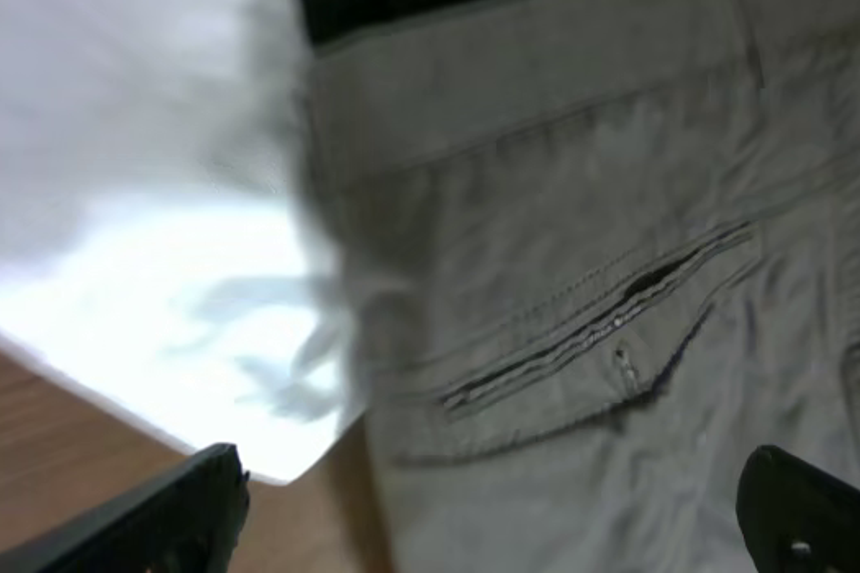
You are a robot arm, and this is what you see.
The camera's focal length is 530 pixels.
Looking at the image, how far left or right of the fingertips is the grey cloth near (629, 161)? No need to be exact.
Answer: 4 centimetres to the right.
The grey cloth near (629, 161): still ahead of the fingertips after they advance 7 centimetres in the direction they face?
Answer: Yes.
